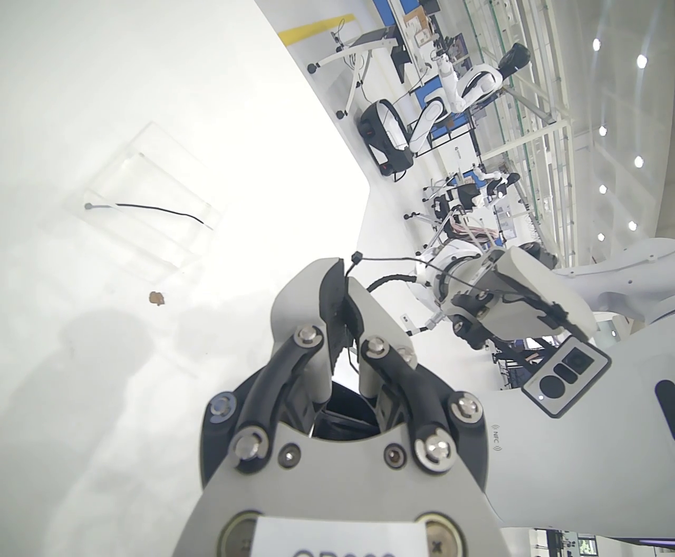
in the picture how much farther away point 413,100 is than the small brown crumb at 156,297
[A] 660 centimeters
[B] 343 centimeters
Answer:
B
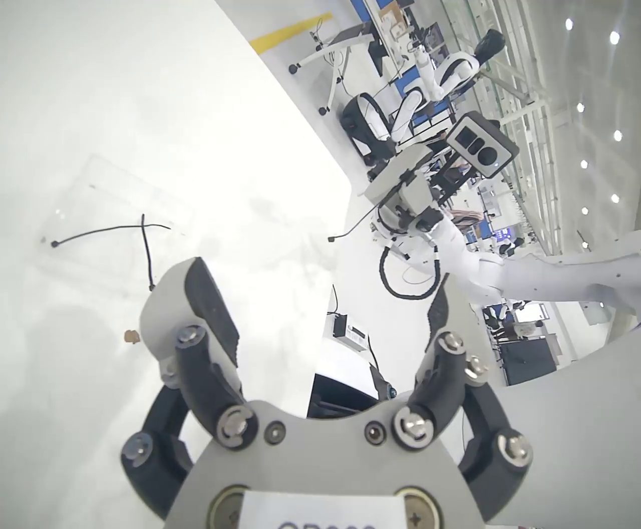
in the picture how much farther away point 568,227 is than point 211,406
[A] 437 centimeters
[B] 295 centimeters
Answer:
A
